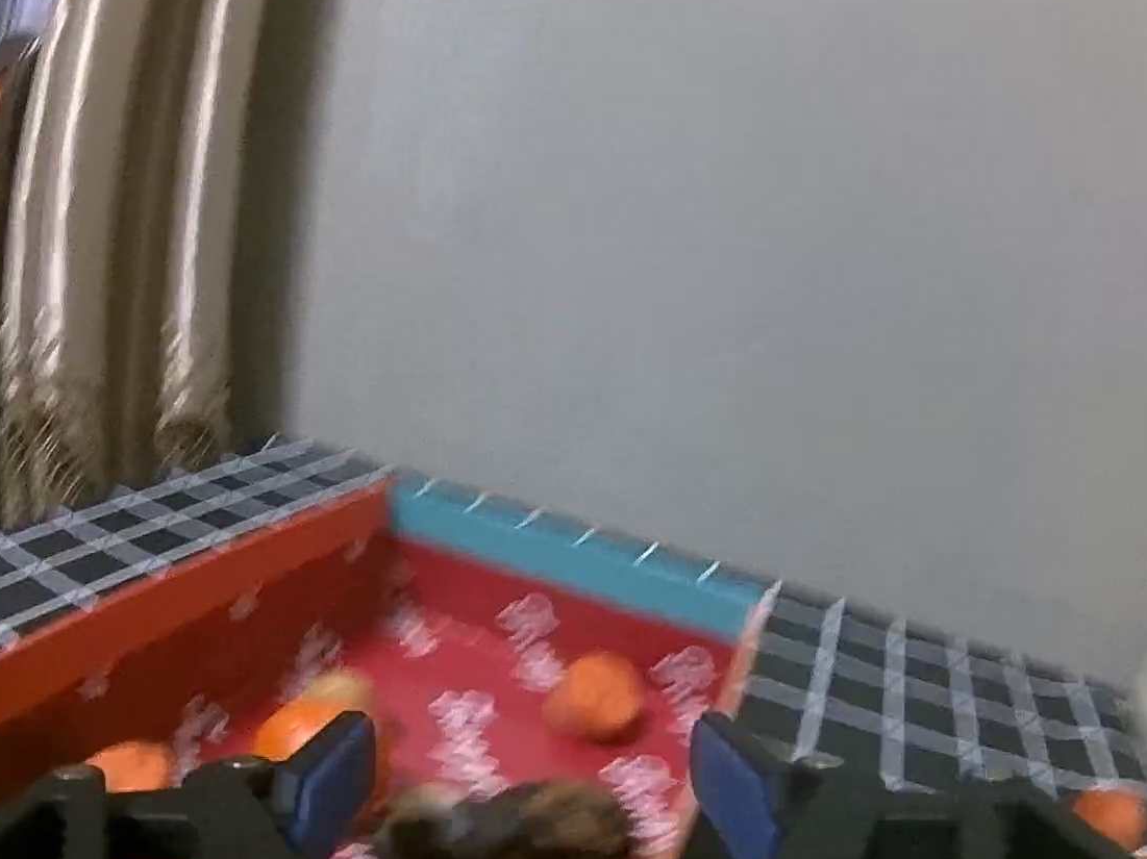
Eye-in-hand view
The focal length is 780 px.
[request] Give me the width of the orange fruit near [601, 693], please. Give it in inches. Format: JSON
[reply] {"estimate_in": 1.3}
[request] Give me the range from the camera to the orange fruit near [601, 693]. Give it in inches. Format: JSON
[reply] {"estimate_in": 10.7}
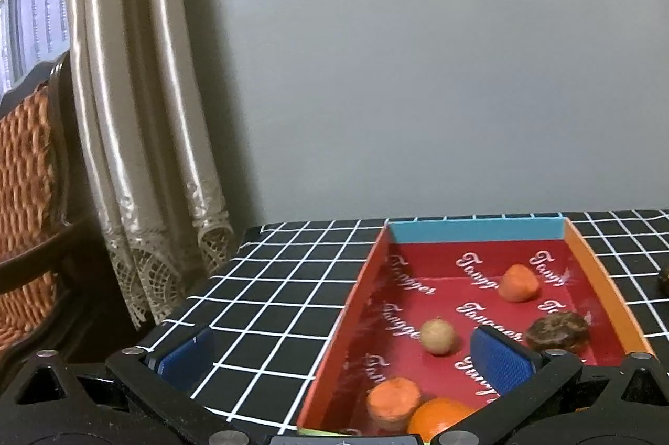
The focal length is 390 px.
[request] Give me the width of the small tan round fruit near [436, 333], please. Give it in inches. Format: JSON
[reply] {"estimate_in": 0.9}
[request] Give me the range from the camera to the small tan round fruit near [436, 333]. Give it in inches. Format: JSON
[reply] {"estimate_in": 9.6}
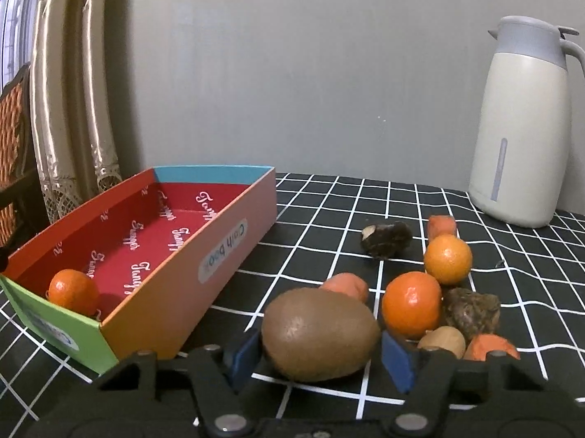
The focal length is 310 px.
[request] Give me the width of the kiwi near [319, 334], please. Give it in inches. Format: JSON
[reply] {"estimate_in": 2.2}
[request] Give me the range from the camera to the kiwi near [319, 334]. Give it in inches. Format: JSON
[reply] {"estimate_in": 5.1}
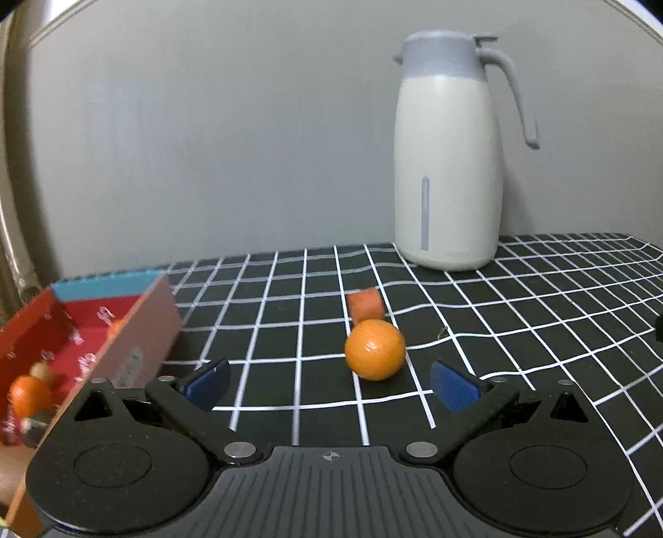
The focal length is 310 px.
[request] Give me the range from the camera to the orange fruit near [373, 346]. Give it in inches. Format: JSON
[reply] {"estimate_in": 7.0}
